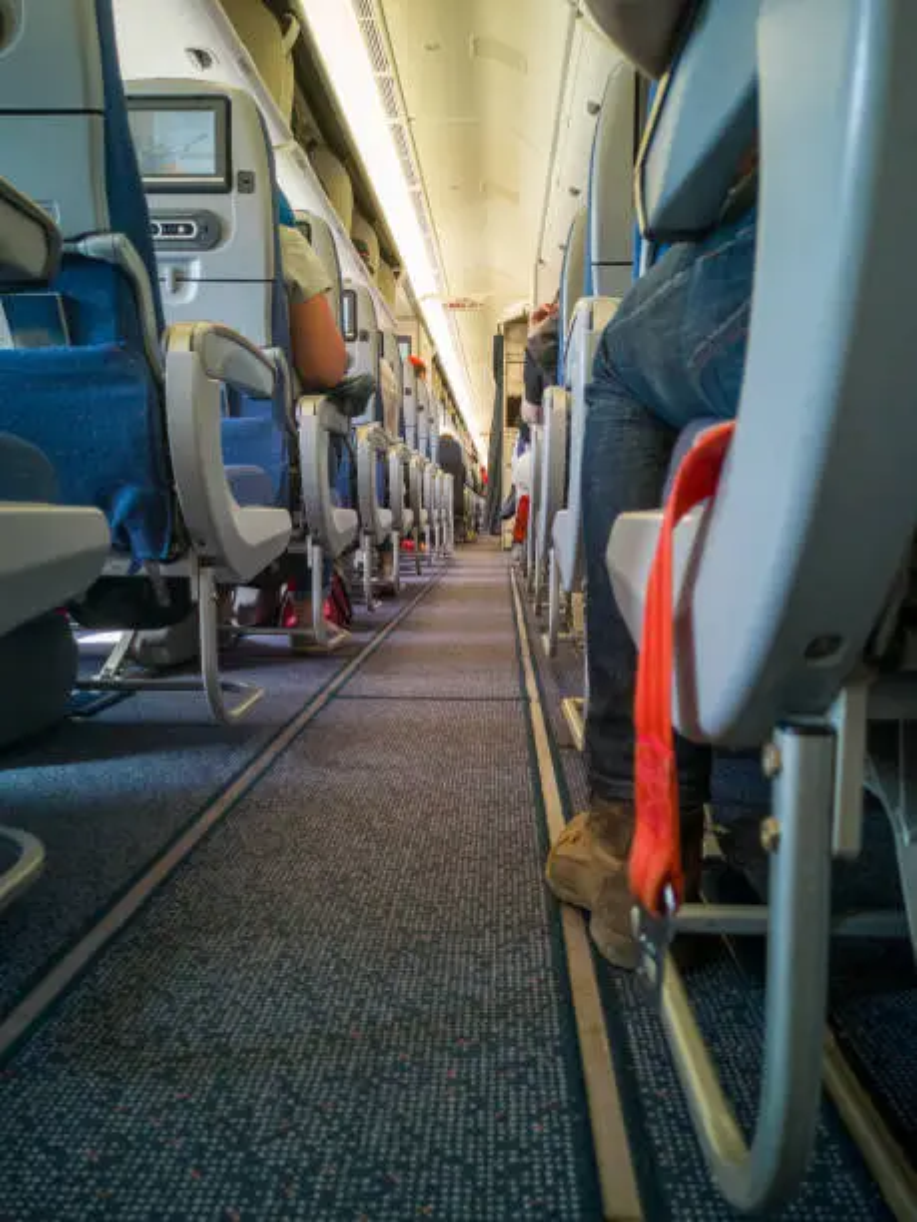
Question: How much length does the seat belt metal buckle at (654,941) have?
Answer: 64 mm

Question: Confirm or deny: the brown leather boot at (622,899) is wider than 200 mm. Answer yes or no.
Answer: no

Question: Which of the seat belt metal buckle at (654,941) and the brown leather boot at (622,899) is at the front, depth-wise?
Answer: the seat belt metal buckle

